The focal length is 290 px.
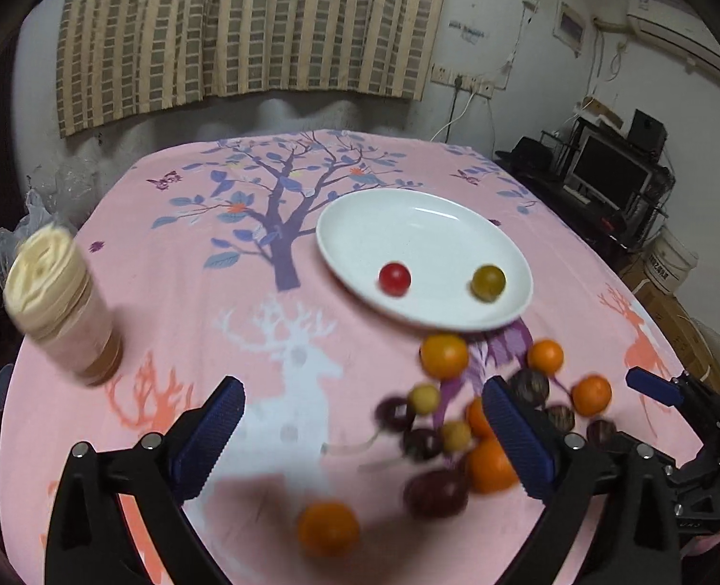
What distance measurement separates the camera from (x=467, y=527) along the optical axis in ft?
0.471

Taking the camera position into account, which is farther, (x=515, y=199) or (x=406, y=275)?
(x=515, y=199)

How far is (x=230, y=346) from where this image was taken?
0.744 ft

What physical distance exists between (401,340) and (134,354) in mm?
244

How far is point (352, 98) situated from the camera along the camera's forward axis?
3.156ft

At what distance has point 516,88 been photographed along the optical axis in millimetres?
1036

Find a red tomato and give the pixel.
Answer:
(394, 279)

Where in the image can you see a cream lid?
(62,309)

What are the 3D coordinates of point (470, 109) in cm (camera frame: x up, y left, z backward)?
(84.7, -50.5, -109.4)

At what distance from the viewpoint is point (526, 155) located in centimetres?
108.8

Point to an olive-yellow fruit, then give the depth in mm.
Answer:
(488, 282), 286 mm

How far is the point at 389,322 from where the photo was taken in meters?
0.268

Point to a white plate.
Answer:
(415,223)

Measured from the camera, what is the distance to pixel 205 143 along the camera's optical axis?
1.806 feet

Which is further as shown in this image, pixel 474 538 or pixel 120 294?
pixel 120 294

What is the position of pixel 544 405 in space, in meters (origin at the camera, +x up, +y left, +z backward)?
(-0.100, -0.165, -0.211)

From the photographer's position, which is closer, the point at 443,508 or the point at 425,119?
the point at 443,508

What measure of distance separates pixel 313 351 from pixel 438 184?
43.9cm

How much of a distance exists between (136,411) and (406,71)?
1.172 meters

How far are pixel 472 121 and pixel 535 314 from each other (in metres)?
1.218

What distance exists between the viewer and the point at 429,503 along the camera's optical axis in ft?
0.449
